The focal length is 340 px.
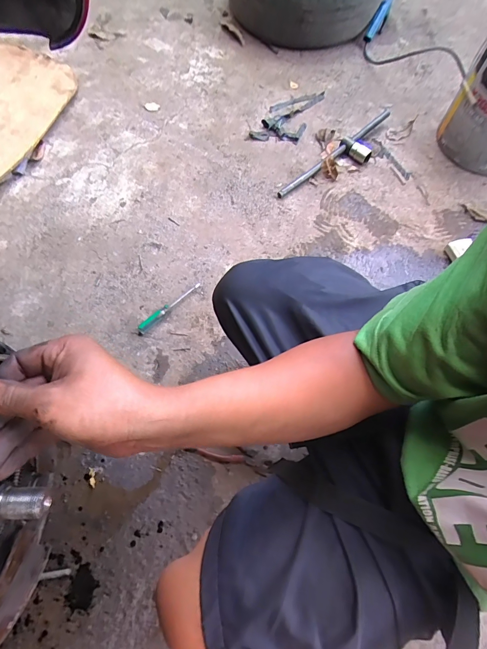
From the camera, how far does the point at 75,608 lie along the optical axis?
0.620 metres

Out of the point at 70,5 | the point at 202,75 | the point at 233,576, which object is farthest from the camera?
the point at 202,75

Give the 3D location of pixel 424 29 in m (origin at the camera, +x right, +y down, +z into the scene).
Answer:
(0.670, -1.091, 1.272)

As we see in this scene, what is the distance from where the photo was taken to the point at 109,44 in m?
1.224

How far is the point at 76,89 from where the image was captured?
43.75 inches

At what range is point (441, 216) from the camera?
37.94 inches

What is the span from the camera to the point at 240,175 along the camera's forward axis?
100.9 centimetres

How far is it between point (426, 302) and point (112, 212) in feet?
2.955

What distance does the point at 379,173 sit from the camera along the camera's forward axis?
1024 millimetres

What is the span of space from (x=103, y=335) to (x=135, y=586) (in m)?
0.508

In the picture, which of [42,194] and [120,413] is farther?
[42,194]

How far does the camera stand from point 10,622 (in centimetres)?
25.7

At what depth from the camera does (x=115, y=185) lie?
99.0 centimetres

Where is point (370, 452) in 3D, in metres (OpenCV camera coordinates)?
(0.144, 0.145, 0.390)

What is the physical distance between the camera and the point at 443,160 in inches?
40.77

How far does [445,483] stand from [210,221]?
81.2 cm

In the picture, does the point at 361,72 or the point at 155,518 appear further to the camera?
the point at 361,72

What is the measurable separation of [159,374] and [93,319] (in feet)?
0.720

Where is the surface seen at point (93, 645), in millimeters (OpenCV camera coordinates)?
(-263, 562, 601)

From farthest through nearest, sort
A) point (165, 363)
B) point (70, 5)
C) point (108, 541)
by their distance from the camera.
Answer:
point (165, 363), point (108, 541), point (70, 5)

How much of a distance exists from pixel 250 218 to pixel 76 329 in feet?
1.756

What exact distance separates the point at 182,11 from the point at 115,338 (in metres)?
1.281

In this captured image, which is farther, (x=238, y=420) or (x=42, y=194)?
(x=42, y=194)
